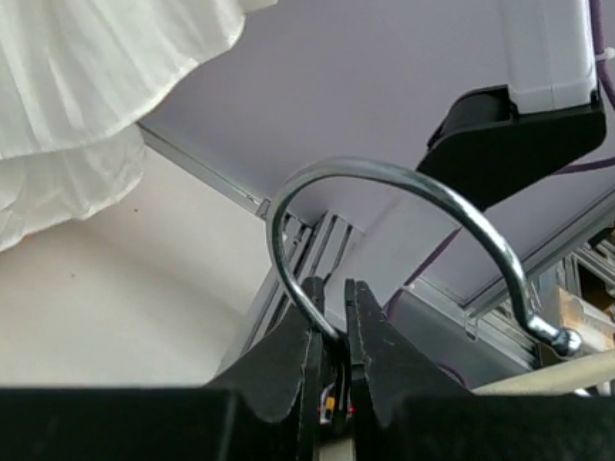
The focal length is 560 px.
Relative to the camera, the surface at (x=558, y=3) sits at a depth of 32.5 cm.
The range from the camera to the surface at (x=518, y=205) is 81.1 cm.
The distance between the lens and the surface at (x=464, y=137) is 38.0 cm.
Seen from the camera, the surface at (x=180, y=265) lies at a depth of 69.8 cm.
